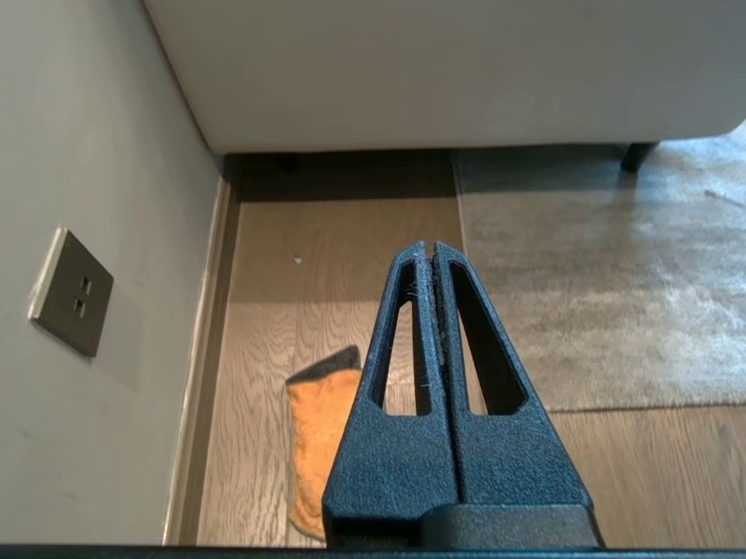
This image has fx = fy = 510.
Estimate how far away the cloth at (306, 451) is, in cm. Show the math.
Actual span: about 23.6 cm
Edge pixels: (290, 522), (328, 356)
Apparent span = sqrt((328 - 290)^2 + (522 - 356)^2) = 170 px
Distance = focal length * actual span / apparent span = 510 * 23.6 / 170 = 70.8 cm
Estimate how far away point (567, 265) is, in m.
0.856
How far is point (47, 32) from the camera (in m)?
0.409
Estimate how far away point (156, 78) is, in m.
0.617
